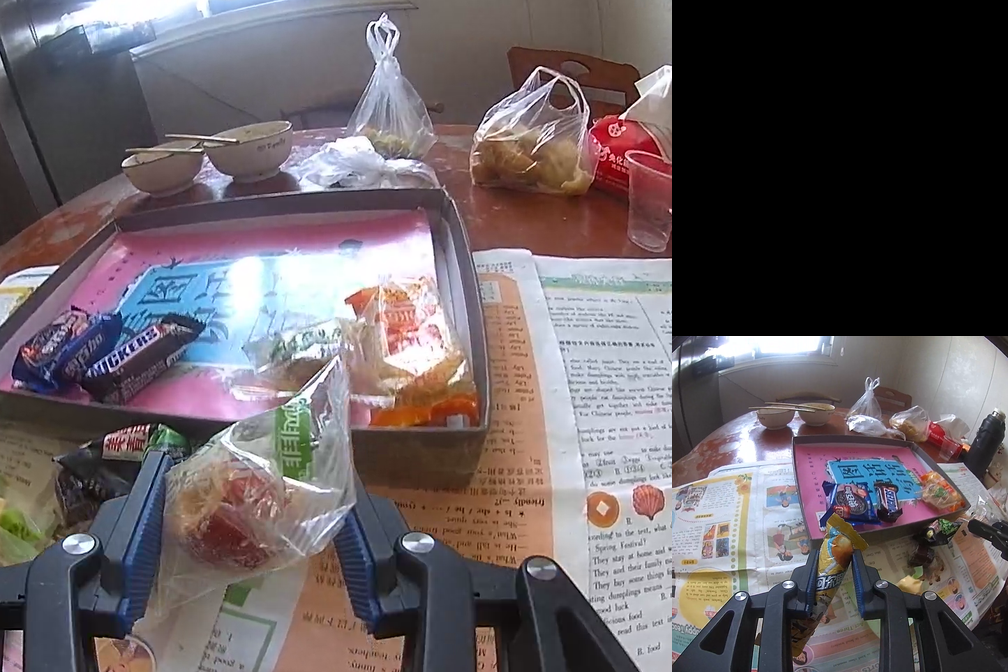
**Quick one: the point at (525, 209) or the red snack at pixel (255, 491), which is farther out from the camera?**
The point at (525, 209)

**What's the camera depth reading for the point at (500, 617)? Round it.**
3in

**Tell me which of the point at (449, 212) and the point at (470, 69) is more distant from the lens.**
The point at (470, 69)

